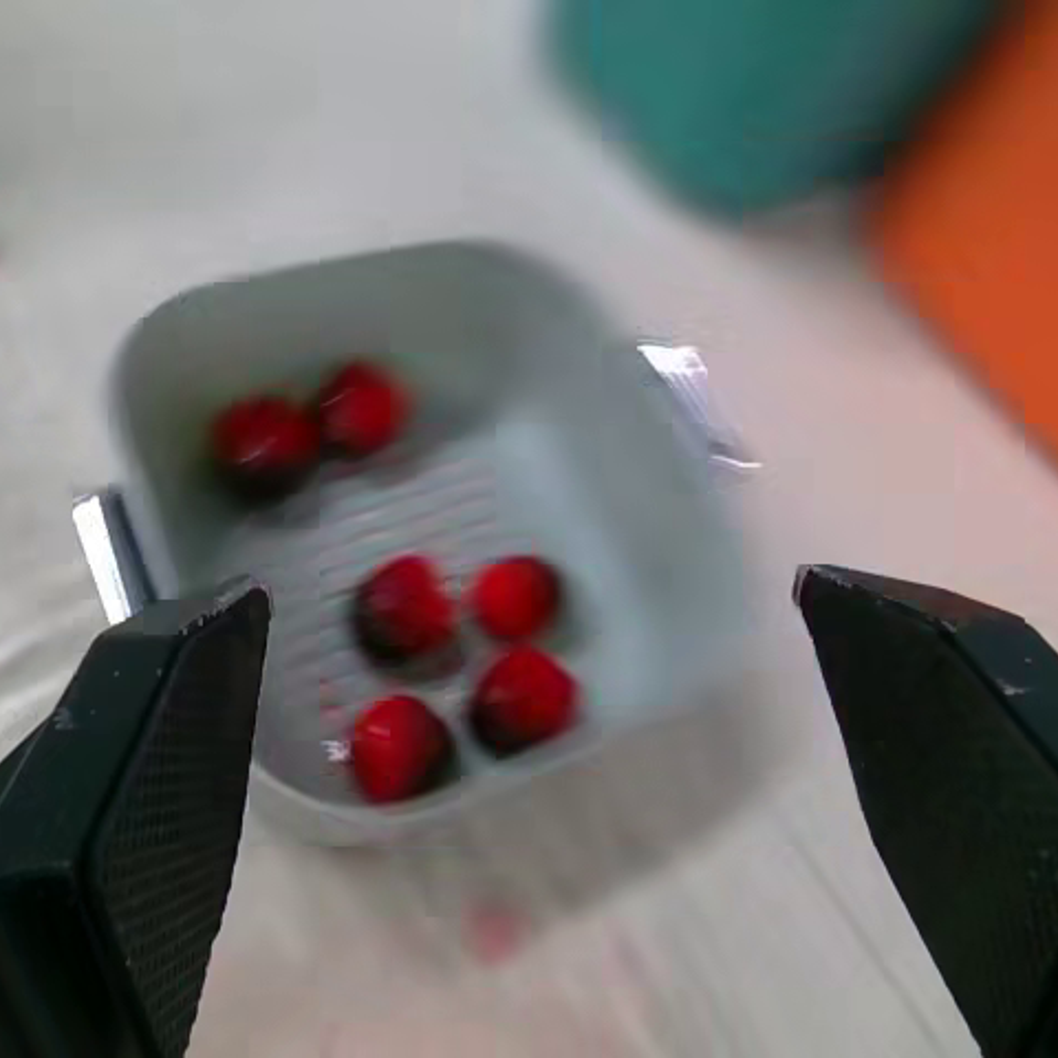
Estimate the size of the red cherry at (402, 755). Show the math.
Physical size: about 2.4 cm
Edges: (402, 697), (402, 799)
Size in the image = 799 - 697 = 102 px
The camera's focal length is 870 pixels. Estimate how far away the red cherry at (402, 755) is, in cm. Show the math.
Depth = focal length * physical size / size in the image = 870 * 2.4 / 102 = 20.5 cm
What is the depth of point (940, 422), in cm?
32.3
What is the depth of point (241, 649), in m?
0.088
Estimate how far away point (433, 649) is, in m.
0.233
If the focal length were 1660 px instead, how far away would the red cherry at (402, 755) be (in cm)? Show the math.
Depth = focal length * physical size / size in the image = 1660 * 2.4 / 102 = 39.1 cm
